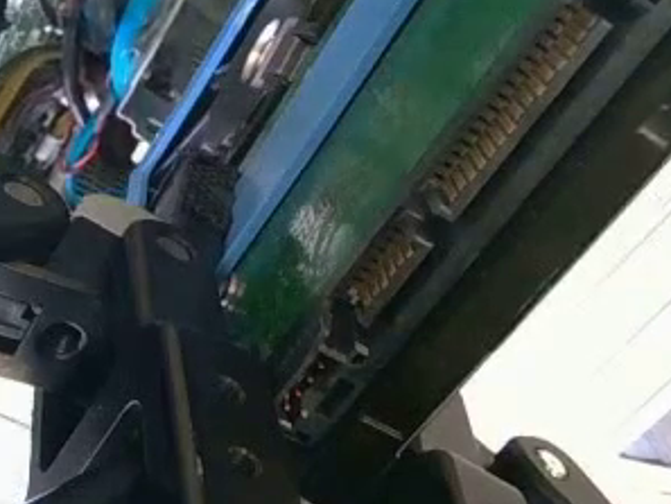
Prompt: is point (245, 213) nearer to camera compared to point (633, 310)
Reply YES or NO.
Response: YES.

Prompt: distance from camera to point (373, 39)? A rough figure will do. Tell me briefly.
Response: Looks like 12 cm.

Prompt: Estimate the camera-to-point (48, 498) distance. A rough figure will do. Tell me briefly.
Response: 8 cm or so.

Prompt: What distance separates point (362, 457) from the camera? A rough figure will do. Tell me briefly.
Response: The camera is 11 cm from point (362, 457).

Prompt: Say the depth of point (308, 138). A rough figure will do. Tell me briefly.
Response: I'd estimate 12 cm.

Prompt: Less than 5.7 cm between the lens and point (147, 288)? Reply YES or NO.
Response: NO.

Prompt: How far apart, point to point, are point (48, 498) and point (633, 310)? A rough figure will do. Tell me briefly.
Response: Looks like 45 cm.

